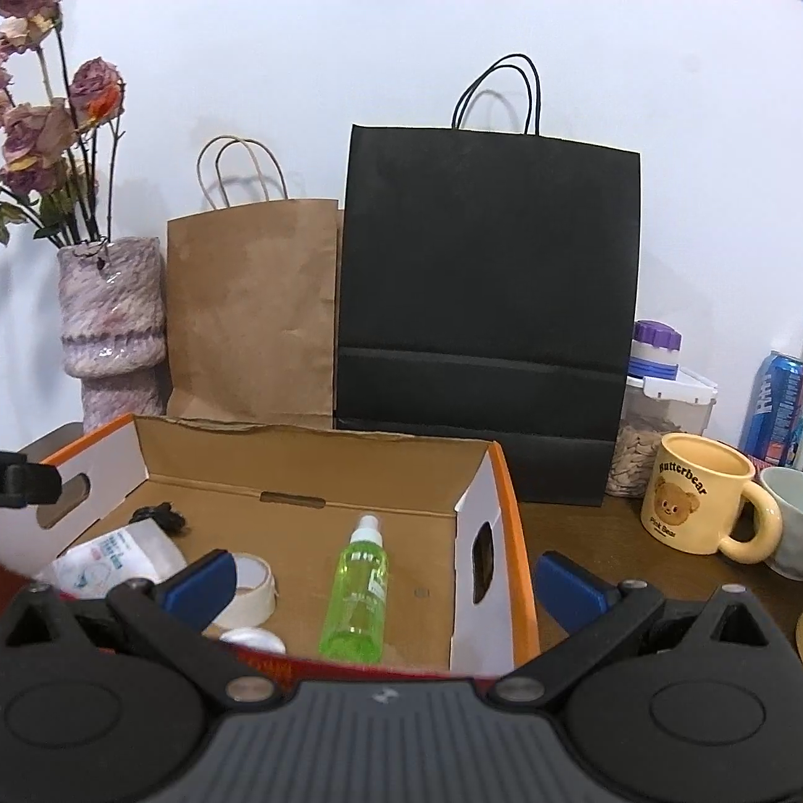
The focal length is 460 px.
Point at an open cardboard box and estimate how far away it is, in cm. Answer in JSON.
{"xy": [319, 454], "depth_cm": 37.1}
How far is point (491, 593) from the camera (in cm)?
22.1
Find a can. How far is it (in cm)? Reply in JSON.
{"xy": [776, 408], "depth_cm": 40.4}
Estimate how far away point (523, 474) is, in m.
0.400
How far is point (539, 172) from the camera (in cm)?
31.3
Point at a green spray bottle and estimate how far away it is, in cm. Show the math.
Pixel: (357, 596)
Endpoints: (332, 586), (387, 592)
Span in pixels = sqrt((387 - 332)**2 + (592 - 586)**2) = 55 px
Real span ~ 3.1 cm
Distance = focal length * real span / span in pixels = 460 * 3.1 / 55 = 25.9 cm
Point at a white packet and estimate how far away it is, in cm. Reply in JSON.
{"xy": [105, 556], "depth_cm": 22.6}
